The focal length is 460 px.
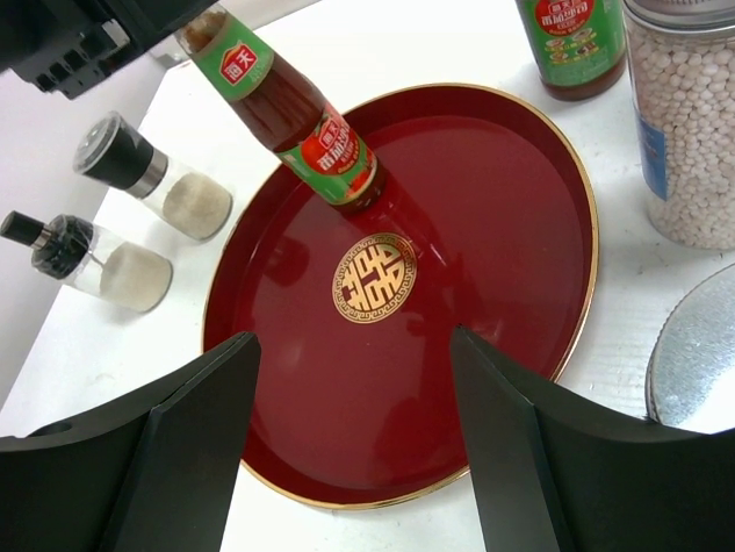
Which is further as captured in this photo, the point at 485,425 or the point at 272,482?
the point at 272,482

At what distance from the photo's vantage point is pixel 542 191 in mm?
282

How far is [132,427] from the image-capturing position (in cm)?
7.4

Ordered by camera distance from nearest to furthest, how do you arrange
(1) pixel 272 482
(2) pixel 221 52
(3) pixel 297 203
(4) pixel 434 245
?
1. (2) pixel 221 52
2. (1) pixel 272 482
3. (4) pixel 434 245
4. (3) pixel 297 203

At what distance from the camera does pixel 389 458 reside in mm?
266

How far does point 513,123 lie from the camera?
307mm

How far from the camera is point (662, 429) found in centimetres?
6.7

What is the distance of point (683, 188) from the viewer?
190 millimetres

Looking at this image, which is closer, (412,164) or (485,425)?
(485,425)

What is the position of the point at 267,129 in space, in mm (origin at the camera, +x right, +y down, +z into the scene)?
(-63, -92, 287)

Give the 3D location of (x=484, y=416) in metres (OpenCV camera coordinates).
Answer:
(0.027, 0.032, 0.105)

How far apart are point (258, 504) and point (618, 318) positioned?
25.5cm

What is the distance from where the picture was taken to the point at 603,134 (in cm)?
28.0

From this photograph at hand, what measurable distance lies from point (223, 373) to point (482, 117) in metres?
0.28

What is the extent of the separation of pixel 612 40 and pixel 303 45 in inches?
14.48

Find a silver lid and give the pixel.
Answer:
[698,358]

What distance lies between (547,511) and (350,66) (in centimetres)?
46.6

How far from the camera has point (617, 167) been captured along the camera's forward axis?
0.27 metres

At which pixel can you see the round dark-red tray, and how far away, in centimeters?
[460,288], 28.7 centimeters

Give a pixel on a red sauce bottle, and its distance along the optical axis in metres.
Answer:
(295, 117), 0.284 metres
